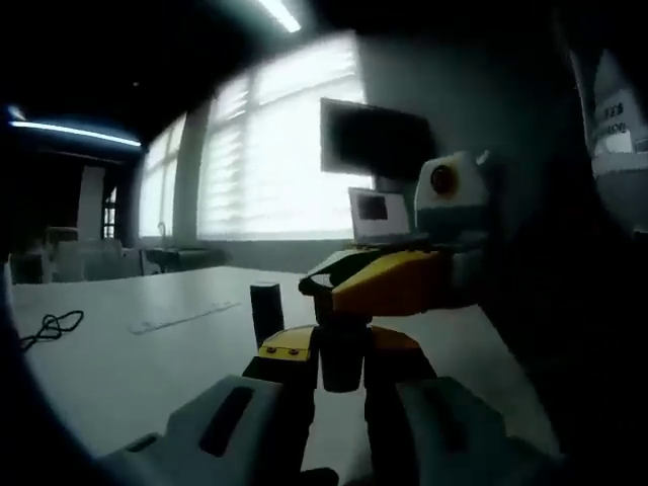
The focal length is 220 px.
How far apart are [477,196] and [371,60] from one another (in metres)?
1.733

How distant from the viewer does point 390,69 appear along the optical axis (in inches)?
46.12

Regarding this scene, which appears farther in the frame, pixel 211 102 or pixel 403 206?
pixel 211 102

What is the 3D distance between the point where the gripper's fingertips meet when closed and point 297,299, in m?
0.462

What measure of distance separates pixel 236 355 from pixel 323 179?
4.172 feet

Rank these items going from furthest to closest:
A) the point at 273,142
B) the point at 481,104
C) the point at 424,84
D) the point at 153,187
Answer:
the point at 153,187 > the point at 273,142 > the point at 424,84 > the point at 481,104

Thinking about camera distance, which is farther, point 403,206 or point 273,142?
point 273,142

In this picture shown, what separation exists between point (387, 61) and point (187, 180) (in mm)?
2372

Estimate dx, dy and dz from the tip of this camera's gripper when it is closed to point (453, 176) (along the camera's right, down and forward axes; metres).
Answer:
(0.099, -0.097, 0.022)

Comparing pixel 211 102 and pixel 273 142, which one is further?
pixel 211 102

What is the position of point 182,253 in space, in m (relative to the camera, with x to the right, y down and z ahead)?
(-1.290, 0.157, 1.544)

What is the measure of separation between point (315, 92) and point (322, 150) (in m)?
0.944

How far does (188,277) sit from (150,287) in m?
0.215

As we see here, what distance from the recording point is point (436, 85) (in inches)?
41.06

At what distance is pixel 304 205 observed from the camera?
1.468 m

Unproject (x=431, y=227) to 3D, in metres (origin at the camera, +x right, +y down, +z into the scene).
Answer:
(0.085, -0.007, 0.168)

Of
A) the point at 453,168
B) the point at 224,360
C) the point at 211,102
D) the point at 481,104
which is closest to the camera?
the point at 453,168

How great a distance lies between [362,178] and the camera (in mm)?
1306

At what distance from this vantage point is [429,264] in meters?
0.093

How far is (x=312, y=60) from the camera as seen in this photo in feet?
4.689

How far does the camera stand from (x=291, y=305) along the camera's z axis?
51.5 centimetres

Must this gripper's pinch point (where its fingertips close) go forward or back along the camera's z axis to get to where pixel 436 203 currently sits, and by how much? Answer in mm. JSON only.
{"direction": "forward", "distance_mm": 36}

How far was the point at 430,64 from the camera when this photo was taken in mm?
1041

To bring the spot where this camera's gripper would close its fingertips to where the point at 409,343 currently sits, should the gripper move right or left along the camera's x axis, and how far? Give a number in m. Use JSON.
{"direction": "right", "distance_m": 0.040}

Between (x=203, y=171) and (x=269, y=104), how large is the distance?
1.011 meters

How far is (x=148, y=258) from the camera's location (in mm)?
1794

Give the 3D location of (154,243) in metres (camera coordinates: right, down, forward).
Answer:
(-2.733, 0.122, 2.492)
